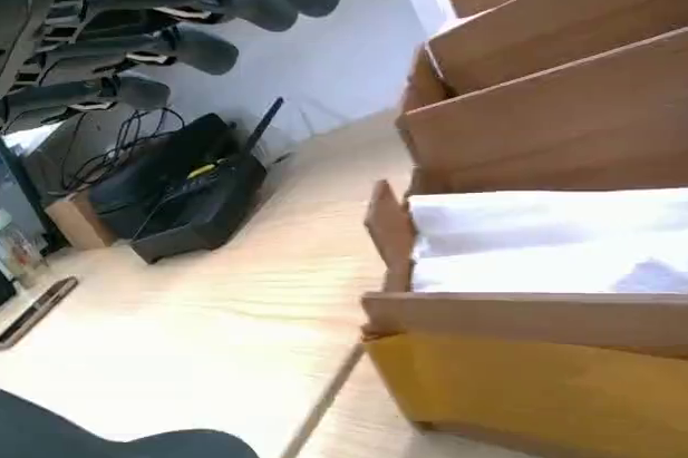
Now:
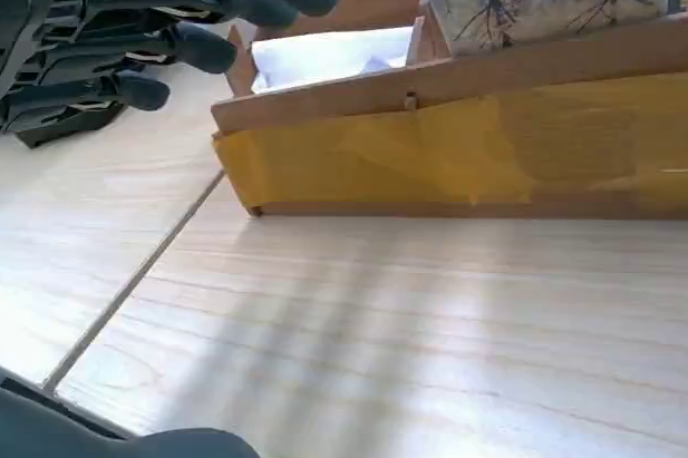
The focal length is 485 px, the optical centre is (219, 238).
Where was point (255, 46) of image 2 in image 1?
[414, 201]
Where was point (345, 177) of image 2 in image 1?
[584, 420]
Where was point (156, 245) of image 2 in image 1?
[285, 444]
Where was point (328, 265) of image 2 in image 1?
out of view
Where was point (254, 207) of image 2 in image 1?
[422, 422]
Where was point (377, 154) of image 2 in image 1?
[657, 407]
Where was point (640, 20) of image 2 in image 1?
out of view
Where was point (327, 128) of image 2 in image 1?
[555, 355]
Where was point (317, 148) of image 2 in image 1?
[533, 375]
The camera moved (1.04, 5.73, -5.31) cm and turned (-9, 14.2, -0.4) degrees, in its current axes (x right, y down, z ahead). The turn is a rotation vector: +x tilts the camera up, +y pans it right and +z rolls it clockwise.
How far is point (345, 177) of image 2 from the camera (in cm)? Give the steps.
Same point in image 1: (584, 420)
Lens distortion: small
Without the rotation = (584, 420) rotated by (9, -14.2, 0.4) degrees = (412, 321)
Parallax in y = 321 - 177 = 144 px
Pixels from centre = 321 - 238 = 83 px
Depth = (focal length * move down - pixels from centre * move ahead) / parallax = (485 * 5.73 - 83 * (-5.31)) / 144 = (2779.05 - (-440.73)) / 144 = 3219.78 / 144 = 22.4 cm
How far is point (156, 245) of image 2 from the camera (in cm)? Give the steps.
Same point in image 1: (285, 444)
Lens distortion: small
Without the rotation = (285, 444) rotated by (9, -14.2, 0.4) degrees = (163, 358)
Parallax in y = 358 - 245 = 113 px
Pixels from centre = 358 - 238 = 120 px
Depth = (focal length * move down - pixels from centre * move ahead) / parallax = (485 * 5.73 - 120 * (-5.31)) / 113 = (2779.05 - (-637.2)) / 113 = 3416.25 / 113 = 30.2 cm
